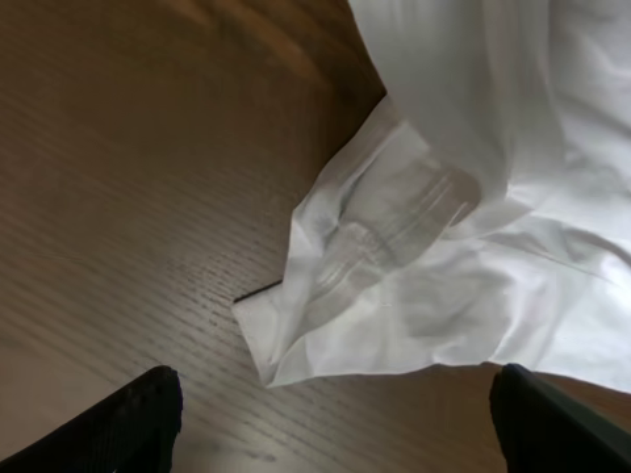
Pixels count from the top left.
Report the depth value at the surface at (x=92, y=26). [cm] about 19.9 cm
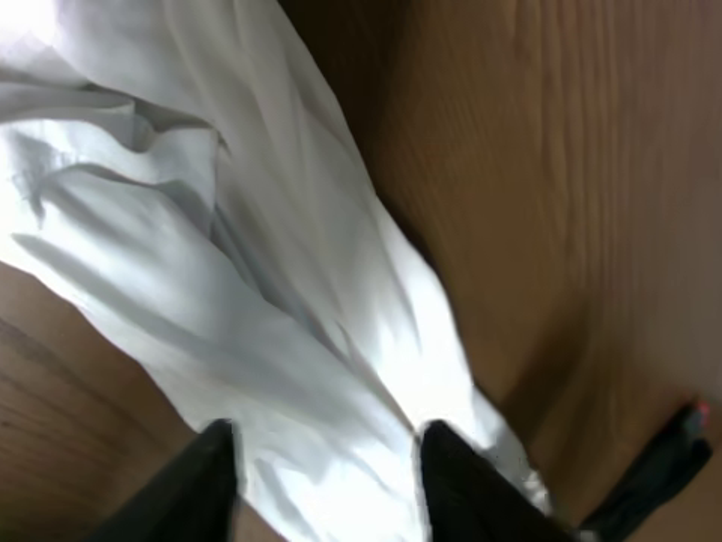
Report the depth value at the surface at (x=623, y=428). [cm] about 63.3 cm
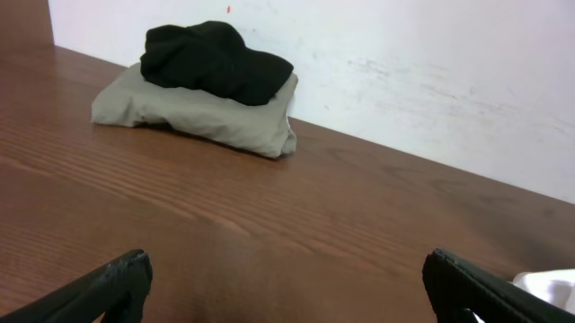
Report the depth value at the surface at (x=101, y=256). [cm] about 25.9 cm
